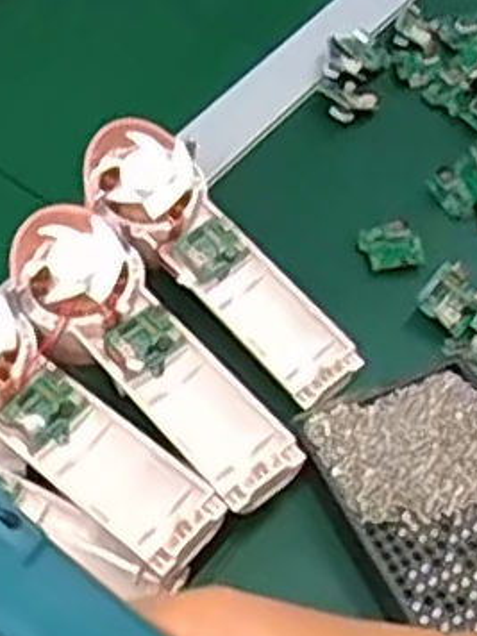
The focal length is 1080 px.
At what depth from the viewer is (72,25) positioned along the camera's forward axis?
1.17m

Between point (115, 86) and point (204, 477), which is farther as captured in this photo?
point (115, 86)

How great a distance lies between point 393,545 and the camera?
477 millimetres

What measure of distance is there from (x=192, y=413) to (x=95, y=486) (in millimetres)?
55

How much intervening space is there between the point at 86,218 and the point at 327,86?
0.20m

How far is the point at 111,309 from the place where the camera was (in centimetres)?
54.0

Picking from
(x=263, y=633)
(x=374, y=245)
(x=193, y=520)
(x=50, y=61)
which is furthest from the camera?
(x=50, y=61)

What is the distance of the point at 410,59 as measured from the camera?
0.67 metres

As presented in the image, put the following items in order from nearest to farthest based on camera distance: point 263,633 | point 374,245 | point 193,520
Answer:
point 263,633 → point 193,520 → point 374,245

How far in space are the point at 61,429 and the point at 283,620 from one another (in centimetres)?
17.7

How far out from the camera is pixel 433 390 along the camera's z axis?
20.11 inches

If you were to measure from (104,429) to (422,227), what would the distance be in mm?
222

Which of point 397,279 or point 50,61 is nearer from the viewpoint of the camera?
point 397,279

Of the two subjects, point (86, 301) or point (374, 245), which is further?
point (374, 245)

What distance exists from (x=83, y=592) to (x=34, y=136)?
990 millimetres

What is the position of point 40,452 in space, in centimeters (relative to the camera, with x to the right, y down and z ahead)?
(-8.9, 6.0, 49.2)

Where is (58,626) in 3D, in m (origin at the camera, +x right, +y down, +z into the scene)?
(-0.054, 0.091, 0.331)

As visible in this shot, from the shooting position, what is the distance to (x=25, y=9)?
1.17 meters

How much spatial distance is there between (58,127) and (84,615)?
3.269 ft

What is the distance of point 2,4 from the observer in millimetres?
1161

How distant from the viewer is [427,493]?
48.7 centimetres

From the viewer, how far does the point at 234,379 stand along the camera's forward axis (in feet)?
1.66

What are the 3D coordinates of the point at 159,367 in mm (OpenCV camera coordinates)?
(-37, 23, 516)
